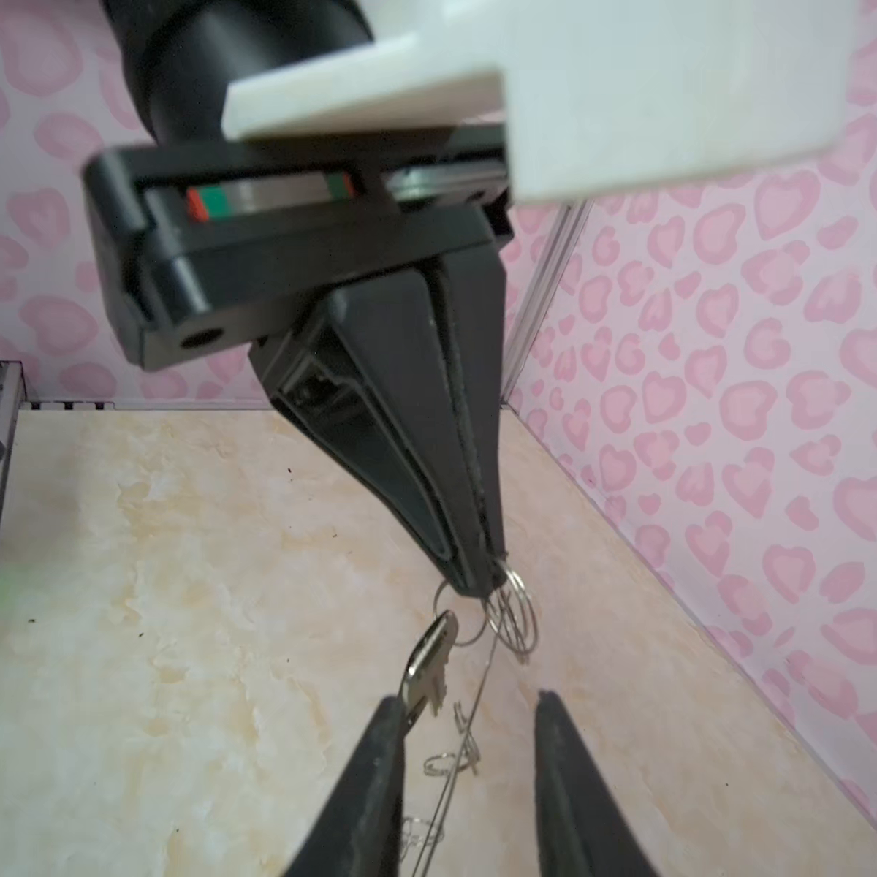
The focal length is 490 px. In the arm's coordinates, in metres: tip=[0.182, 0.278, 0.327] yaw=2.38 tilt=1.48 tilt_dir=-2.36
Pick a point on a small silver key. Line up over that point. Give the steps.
Small silver key: at (425, 671)
Spot straight below the gripper: (462, 721)
Offset right in the image: about 0.001 m
Offset up in the image: about 0.030 m
Image right, in the arm's axes = (cos(yaw), sin(yaw)) = (cos(2.38), sin(2.38)) = (-0.724, 0.690)
Image up, in the arm's axes = (-sin(yaw), cos(yaw)) = (-0.690, -0.724)
Move = offset right * image right + offset up * image up = 0.001 * (-0.724, 0.690) + 0.030 * (-0.690, -0.724) = (-0.021, -0.021) m
Goal = tip + move = (0.182, 0.278) + (-0.021, -0.021) = (0.161, 0.257) m
Distance to move = sqrt((-0.021)^2 + (-0.021)^2) = 0.030 m
Already lined up (within 0.02 m)? 0.030 >= 0.02, so no
